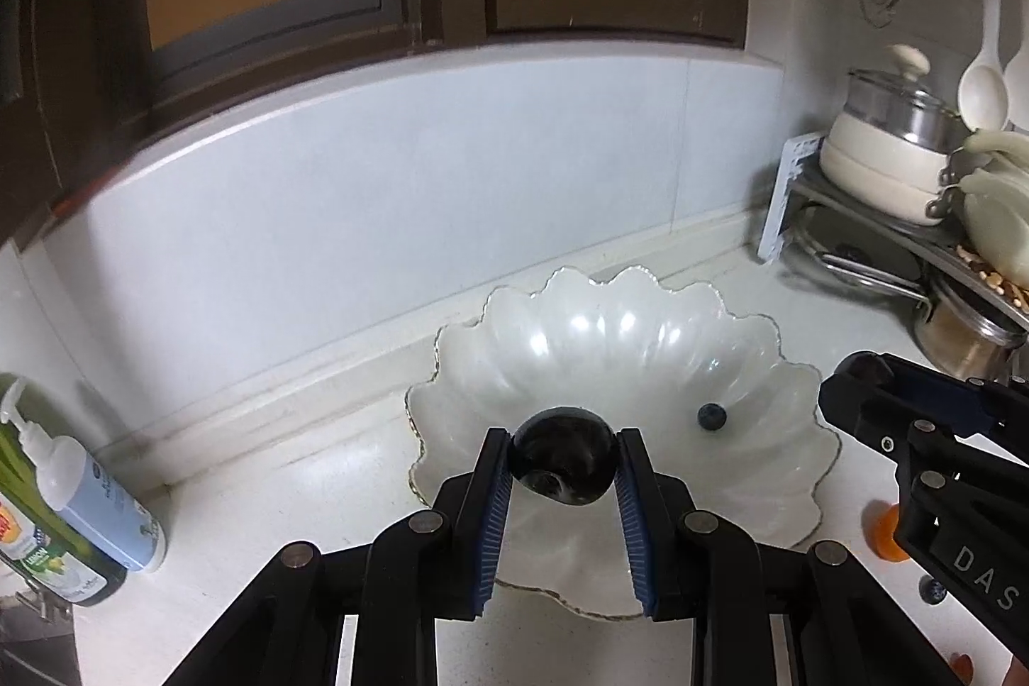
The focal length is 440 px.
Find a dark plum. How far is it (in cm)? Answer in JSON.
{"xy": [562, 456], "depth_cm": 10.8}
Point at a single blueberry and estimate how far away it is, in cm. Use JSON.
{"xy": [711, 417], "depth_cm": 31.0}
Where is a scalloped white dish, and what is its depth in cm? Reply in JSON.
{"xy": [618, 345], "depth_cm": 37.0}
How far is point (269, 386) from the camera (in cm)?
29.6
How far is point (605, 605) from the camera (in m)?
0.175
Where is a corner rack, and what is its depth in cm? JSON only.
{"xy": [922, 245], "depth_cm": 32.2}
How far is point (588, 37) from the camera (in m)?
0.345
